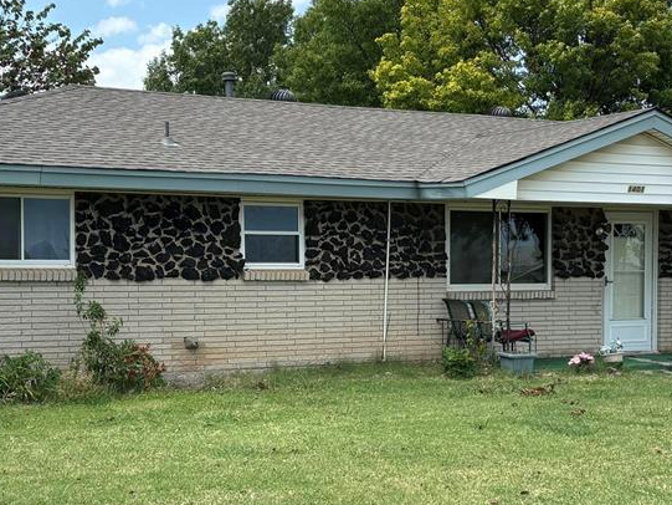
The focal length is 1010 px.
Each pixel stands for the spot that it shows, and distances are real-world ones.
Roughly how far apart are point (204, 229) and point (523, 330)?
4.64 metres

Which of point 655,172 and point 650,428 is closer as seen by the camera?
point 650,428

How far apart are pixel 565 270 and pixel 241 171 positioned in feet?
18.7

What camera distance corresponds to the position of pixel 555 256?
1580 centimetres

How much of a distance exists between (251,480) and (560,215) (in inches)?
380

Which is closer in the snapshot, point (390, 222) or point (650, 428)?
point (650, 428)

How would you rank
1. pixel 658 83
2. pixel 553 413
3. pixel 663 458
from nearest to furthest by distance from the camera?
pixel 663 458
pixel 553 413
pixel 658 83

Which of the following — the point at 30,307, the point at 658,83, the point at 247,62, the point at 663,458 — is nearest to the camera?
the point at 663,458

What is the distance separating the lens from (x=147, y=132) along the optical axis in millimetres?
14514

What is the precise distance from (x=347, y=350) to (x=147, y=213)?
3.42 metres

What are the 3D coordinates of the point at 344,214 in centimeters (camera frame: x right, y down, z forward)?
(13, -53, 1446)

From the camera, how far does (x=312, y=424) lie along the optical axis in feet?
32.1

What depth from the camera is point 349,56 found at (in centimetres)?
3875

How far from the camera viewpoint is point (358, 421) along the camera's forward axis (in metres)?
9.93

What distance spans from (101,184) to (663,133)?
26.2ft

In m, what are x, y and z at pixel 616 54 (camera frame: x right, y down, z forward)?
(8.62, -6.07, 31.02)

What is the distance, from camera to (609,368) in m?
14.1

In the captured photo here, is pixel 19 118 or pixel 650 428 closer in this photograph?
pixel 650 428

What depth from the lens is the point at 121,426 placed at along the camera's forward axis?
9.85 metres

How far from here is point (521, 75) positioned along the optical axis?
107 feet

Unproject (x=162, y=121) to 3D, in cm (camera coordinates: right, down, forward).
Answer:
(-260, -196, 1546)

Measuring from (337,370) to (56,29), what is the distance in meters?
21.7

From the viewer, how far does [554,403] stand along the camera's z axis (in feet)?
35.9
